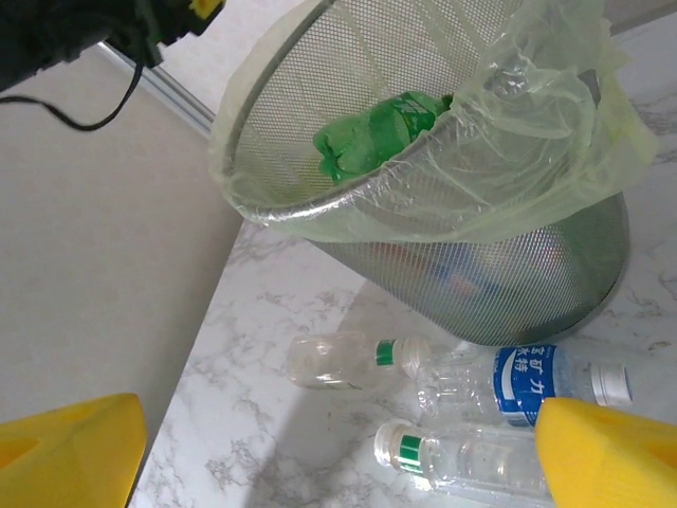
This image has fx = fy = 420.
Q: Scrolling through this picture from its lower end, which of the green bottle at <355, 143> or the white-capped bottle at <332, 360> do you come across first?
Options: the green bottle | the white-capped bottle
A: the white-capped bottle
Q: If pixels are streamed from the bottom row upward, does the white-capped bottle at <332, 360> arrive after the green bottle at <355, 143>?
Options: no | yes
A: no
